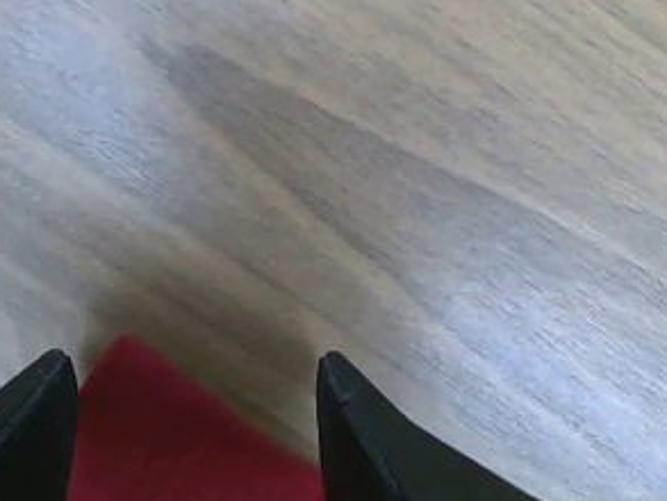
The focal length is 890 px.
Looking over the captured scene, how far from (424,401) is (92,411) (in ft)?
0.20

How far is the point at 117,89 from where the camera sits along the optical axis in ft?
0.49

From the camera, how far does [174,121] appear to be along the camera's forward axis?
0.15 meters

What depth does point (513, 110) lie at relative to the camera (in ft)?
0.51

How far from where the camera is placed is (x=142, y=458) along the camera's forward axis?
159mm

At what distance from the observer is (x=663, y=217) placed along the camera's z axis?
6.36 inches

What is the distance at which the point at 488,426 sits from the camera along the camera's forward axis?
164 millimetres

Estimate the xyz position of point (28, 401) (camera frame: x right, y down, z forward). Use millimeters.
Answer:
(-41, 20, 115)

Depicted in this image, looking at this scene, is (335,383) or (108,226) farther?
(108,226)

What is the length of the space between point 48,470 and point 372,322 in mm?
62

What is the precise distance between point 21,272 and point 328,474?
64mm

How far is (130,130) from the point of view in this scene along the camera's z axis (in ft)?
0.49

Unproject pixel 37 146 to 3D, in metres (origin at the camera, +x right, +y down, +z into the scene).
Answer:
(-0.051, -0.018, 0.149)

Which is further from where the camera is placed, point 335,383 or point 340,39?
point 340,39

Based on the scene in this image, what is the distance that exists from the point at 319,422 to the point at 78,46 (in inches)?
2.95

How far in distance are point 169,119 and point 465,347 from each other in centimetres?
6.6

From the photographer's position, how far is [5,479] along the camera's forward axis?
0.10m

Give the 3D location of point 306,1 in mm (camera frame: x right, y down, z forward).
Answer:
(-5, -41, 149)

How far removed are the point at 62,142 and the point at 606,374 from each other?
104mm

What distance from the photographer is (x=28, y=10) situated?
0.14 m
